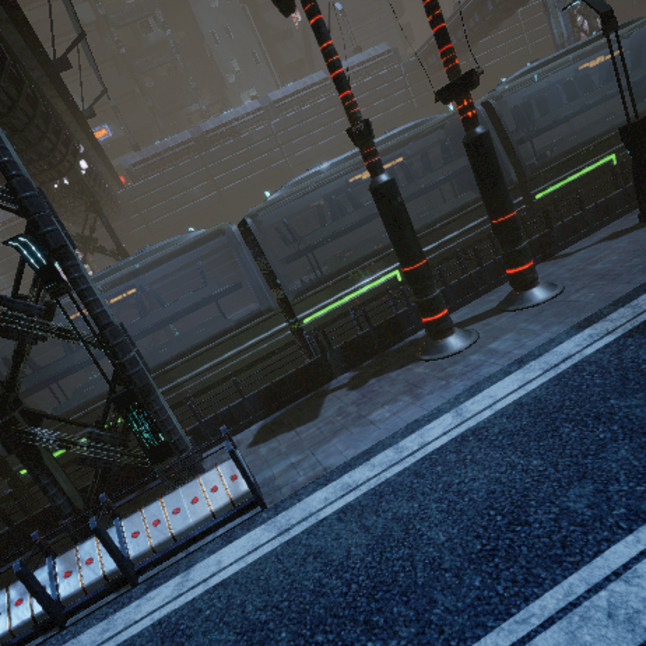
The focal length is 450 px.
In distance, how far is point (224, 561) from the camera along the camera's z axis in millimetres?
6230

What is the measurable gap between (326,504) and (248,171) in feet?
108

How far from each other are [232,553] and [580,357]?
628 centimetres

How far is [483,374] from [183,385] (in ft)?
25.0

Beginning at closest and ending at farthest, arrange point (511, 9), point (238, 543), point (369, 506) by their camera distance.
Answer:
point (369, 506) → point (238, 543) → point (511, 9)

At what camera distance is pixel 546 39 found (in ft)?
139

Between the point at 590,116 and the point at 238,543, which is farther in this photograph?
the point at 590,116

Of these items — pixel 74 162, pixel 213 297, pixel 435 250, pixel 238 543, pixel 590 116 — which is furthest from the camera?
pixel 590 116

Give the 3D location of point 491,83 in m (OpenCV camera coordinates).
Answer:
(14.41, -20.47, 41.45)

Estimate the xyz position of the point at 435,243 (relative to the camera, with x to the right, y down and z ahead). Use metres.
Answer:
(3.30, -2.28, 13.72)

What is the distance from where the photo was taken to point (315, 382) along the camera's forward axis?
1140cm

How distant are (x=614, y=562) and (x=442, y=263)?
10.7 metres

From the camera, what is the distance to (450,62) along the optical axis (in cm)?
979

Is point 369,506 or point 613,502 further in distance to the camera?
point 369,506

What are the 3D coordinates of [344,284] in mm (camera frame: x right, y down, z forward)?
(585, -1044, 12979)

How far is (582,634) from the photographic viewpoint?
3.45 m

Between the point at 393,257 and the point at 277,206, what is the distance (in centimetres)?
840

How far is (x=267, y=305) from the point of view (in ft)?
43.5

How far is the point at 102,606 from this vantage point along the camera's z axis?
6.42m

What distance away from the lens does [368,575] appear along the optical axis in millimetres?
4885

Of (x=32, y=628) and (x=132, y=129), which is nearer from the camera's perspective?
(x=32, y=628)

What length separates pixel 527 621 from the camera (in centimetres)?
370

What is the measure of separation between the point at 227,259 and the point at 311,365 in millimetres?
25902
